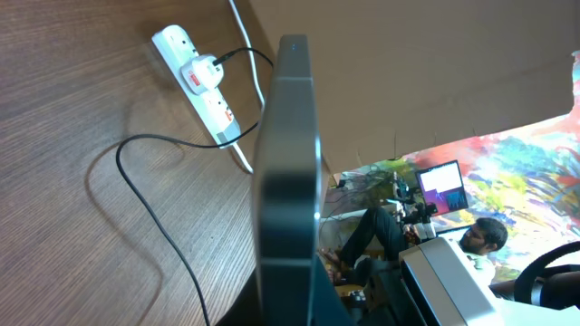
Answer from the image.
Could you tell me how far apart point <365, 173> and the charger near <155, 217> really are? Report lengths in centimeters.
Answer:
226.1 cm
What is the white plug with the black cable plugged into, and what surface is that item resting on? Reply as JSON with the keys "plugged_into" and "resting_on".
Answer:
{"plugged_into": "white power strip", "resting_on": "brown wood-look surface"}
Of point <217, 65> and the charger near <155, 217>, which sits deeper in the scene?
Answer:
point <217, 65>
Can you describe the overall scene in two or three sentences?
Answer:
A white power strip with a plug in it lies on a brown wood-look surface, with a black cable trailing across. A blurry dark gripper part fills the middle of the view. On the right, a person sits near a screen in front of a colourful painted wall.
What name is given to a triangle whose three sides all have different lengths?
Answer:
Scalene triangle
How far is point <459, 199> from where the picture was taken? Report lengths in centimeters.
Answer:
234.7 cm
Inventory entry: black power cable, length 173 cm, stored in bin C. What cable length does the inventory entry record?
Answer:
The recorded cable length is 173 cm.
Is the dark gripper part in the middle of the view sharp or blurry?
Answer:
Blurry and out of focus
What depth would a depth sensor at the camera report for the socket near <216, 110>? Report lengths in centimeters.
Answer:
48.7 cm
